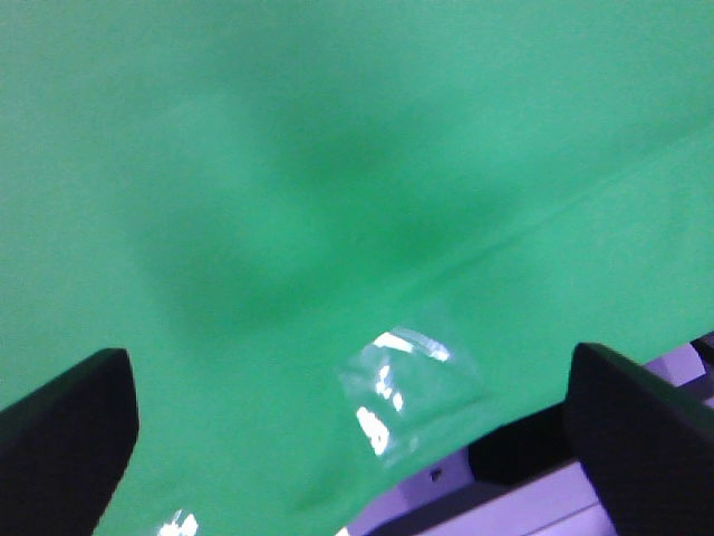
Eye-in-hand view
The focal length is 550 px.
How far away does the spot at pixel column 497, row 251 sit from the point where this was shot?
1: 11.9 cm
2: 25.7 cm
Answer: 2
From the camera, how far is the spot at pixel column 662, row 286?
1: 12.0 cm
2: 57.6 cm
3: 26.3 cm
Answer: 3
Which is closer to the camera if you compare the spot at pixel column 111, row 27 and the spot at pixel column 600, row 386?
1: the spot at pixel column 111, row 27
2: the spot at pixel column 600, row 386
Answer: 2
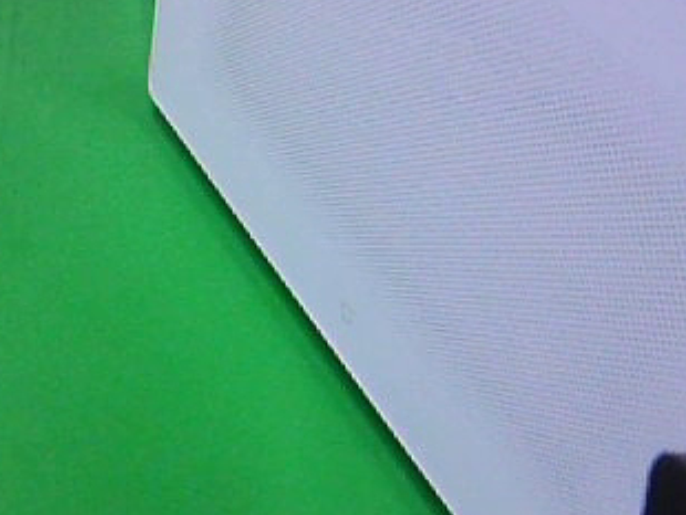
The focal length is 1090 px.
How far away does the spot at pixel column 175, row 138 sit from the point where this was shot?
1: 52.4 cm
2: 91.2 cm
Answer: 1
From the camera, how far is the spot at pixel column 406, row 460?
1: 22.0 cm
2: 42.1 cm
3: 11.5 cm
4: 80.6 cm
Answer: 2
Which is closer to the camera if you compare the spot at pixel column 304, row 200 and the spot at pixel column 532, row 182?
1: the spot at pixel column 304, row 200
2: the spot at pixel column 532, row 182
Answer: 2
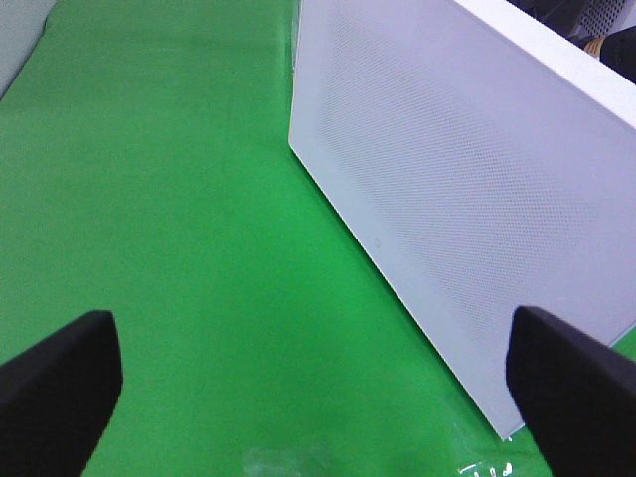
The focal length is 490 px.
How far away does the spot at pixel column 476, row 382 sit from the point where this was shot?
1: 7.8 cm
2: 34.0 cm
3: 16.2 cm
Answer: 2
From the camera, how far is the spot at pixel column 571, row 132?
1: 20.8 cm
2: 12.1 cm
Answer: 1
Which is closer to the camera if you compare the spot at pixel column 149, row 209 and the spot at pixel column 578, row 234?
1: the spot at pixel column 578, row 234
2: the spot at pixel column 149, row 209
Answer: 1
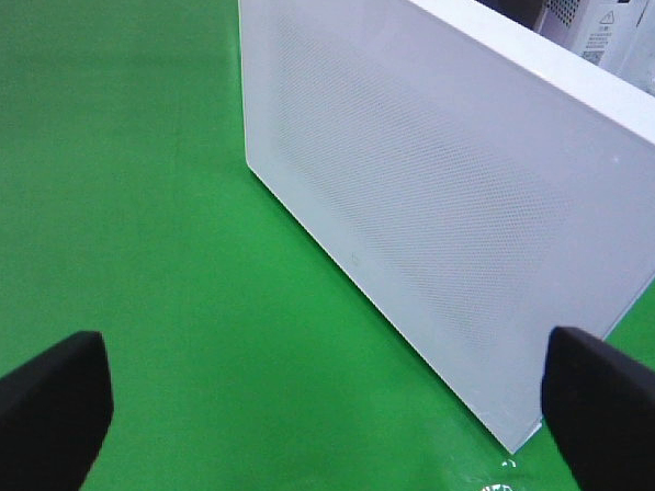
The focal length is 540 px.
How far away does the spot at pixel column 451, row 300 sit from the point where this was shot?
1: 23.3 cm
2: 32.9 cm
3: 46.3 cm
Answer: 2
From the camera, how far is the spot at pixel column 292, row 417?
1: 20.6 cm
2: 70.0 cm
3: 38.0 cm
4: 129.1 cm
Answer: 3
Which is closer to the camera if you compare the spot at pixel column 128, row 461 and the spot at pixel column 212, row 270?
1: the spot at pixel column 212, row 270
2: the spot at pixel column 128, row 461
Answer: 2
